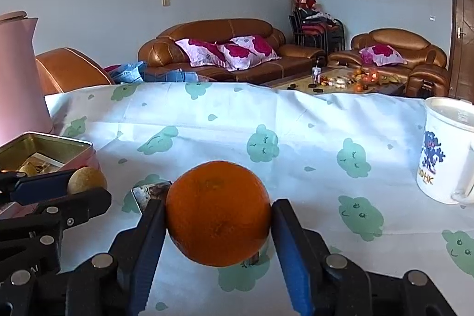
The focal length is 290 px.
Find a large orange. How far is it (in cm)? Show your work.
Position in the image: (217, 203)
Edge pixels: (166, 216), (270, 211)
Size in pixels = √((270 − 166)² + (216 − 211)²) = 104 px
Actual size ≈ 4.1 cm
Depth = focal length × actual size ÷ size in pixels = 290 × 4.1 ÷ 104 = 11.4 cm
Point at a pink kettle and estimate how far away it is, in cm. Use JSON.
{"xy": [9, 101], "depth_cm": 35.8}
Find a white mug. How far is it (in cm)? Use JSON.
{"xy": [453, 172], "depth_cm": 21.5}
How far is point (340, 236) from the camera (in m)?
0.217
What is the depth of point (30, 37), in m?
0.376
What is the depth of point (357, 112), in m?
0.361
